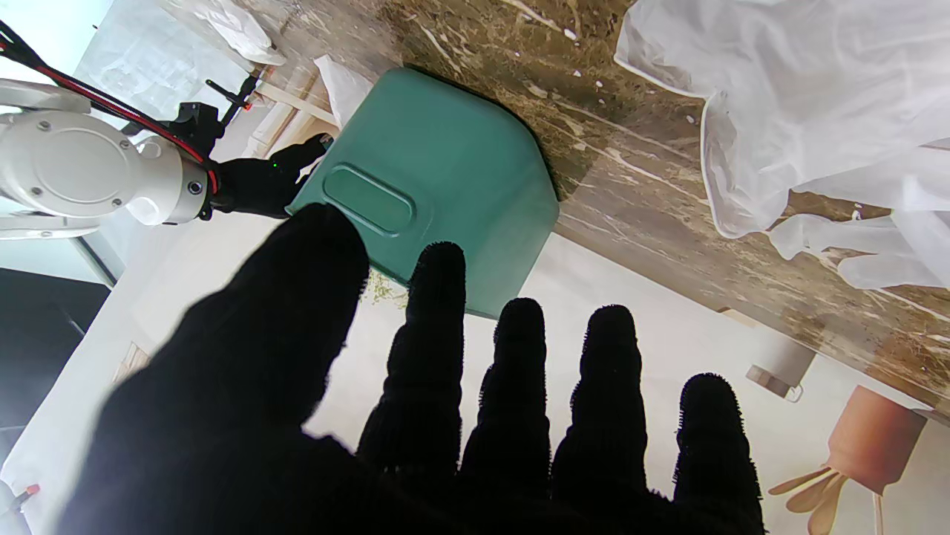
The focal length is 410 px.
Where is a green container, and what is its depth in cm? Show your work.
Location: (430, 172)
Edges: (386, 275), (496, 105)
Span in the image = √((496 - 386)² + (275 - 105)²) = 202 px
Actual span ≈ 14.5 cm
Distance = focal length × actual span / span in the image = 410 × 14.5 / 202 = 29.4 cm
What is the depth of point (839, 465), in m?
0.45
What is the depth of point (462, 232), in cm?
29.3
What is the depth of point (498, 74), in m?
0.26
